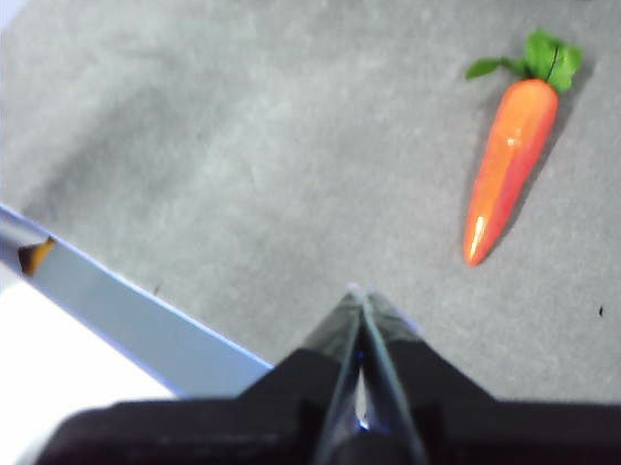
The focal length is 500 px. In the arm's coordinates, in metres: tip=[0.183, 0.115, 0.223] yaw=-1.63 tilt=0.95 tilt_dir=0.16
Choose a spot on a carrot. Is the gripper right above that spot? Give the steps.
Carrot: pixel (523, 122)
Where the gripper would land: (463, 421)
Offset right in the picture ≈ 0.066 m
Offset up in the picture ≈ 0.183 m
Picture right, in the arm's axes = (cos(yaw), sin(yaw)) = (cos(-1.63), sin(-1.63)) = (-0.059, -0.998)
Picture up, in the arm's axes = (-sin(yaw), cos(yaw)) = (0.998, -0.059)
Move = offset right × picture right + offset up × picture up = 0.066 × (-0.059, -0.998) + 0.183 × (0.998, -0.059) = (0.179, -0.077) m
Goal = tip + move = (0.183, 0.115) + (0.179, -0.077) = (0.362, 0.038) m
Length of the move = √(0.179² + (-0.077)²) = 0.195 m
Lined up (within 0.02 m)? 0.195 ≥ 0.02, so no
